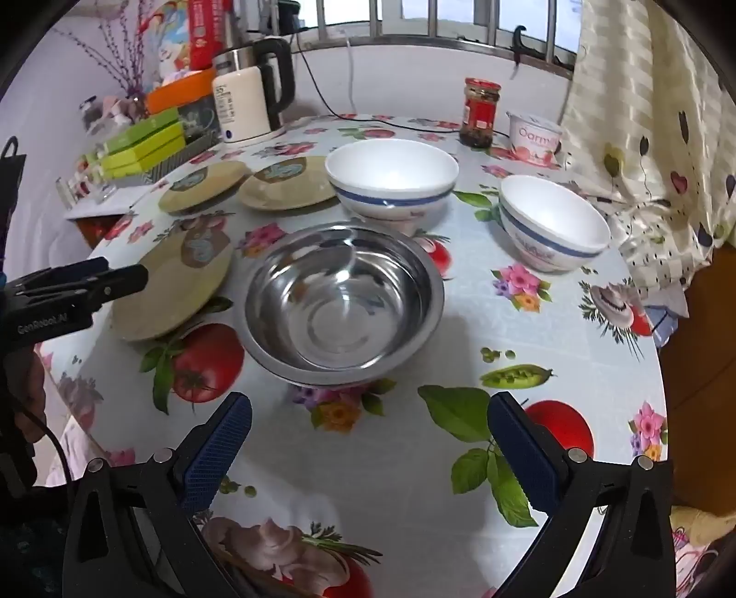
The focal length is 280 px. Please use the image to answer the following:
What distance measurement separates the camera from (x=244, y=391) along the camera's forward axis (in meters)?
0.168

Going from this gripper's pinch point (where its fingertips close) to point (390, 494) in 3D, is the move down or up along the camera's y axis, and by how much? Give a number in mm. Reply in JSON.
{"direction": "down", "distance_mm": 60}

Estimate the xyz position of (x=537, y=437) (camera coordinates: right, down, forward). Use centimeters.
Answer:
(5.3, 3.9, 7.1)

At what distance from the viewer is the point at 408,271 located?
7.42 inches

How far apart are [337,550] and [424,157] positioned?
30.5 centimetres

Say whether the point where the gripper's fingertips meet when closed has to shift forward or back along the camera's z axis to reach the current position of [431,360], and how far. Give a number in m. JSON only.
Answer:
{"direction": "forward", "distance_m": 0.049}

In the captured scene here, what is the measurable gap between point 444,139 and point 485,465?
53.9cm

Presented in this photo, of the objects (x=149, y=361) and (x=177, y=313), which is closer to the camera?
(x=149, y=361)

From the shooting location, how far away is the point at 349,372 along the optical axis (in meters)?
0.134

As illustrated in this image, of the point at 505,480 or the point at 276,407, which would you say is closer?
the point at 505,480

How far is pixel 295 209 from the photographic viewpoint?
0.971 feet

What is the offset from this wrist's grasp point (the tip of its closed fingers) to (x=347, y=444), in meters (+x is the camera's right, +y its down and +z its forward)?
(-0.013, 0.037, 0.018)

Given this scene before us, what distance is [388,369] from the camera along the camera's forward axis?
0.440ft

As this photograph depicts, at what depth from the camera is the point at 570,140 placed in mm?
418

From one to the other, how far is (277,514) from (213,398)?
87 millimetres

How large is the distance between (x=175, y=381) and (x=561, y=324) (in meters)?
0.304

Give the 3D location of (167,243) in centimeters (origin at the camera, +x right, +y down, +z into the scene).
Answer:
(-22.9, -8.0, 25.9)

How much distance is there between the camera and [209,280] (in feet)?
0.724

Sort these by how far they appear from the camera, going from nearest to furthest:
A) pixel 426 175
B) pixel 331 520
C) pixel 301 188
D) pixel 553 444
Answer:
1. pixel 553 444
2. pixel 331 520
3. pixel 426 175
4. pixel 301 188

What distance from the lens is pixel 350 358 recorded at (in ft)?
0.596

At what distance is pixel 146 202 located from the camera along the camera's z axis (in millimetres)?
373

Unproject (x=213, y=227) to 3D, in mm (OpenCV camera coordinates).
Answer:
(-183, -102, 289)

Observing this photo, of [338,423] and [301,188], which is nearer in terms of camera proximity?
[338,423]

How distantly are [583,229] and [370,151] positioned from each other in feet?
0.723

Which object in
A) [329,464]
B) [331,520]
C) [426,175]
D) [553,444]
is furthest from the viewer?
[426,175]

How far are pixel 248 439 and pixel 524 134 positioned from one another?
569 mm

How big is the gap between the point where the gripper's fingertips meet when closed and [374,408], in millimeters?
37
